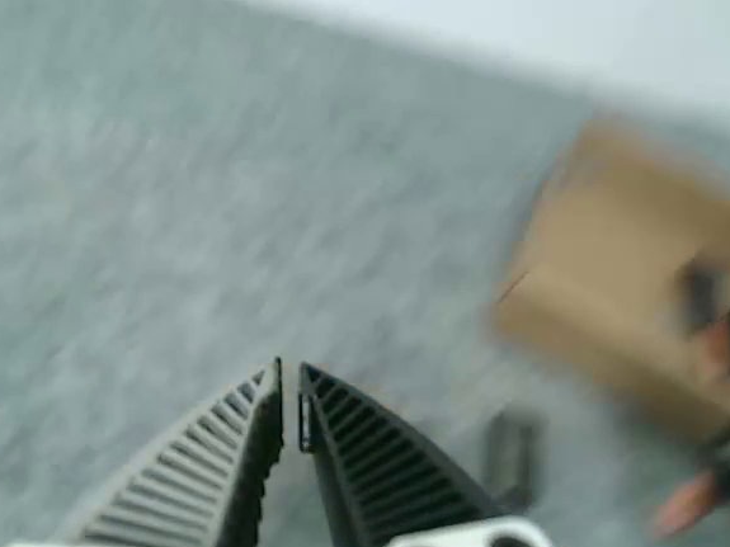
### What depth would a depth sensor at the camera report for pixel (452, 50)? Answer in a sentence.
The z-distance from the camera to pixel (452, 50) is 17.8 inches.

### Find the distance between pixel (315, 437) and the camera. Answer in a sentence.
The range from the camera to pixel (315, 437) is 4.5 inches.

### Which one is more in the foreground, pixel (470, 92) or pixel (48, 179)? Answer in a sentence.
In the depth comparison of pixel (470, 92) and pixel (48, 179), the closer one is pixel (48, 179).

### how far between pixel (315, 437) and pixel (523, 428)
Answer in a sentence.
Taking depth into account, pixel (315, 437) and pixel (523, 428) are 5.6 inches apart.

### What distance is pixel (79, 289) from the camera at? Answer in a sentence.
From the viewpoint of this photo, pixel (79, 289) is 9.1 inches away.

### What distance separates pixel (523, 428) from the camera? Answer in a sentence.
Pixel (523, 428) lies at roughly 9.1 inches from the camera.

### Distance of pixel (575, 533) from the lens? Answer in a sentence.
Seen from the camera, pixel (575, 533) lies at a depth of 8.7 inches.

